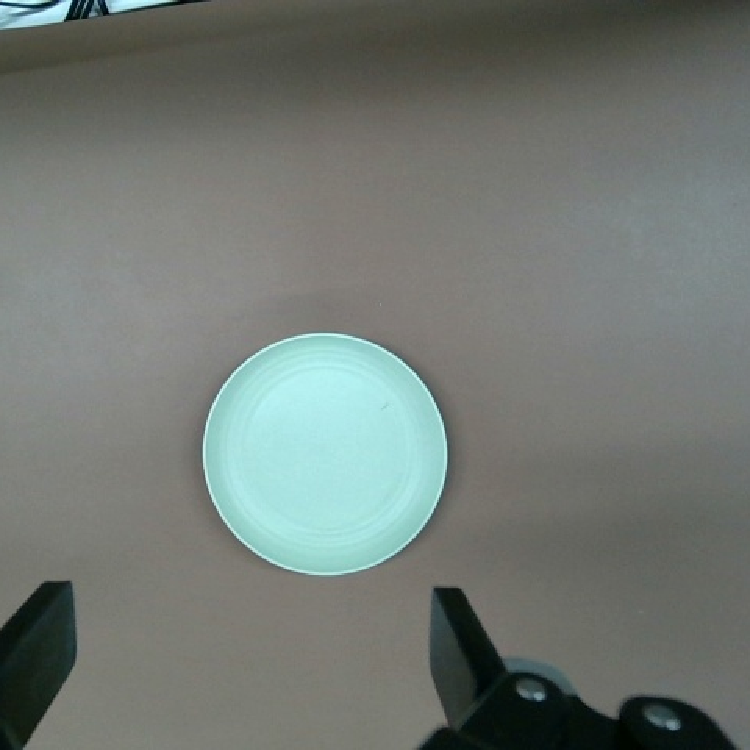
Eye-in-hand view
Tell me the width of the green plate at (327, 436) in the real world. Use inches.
8.9 inches.

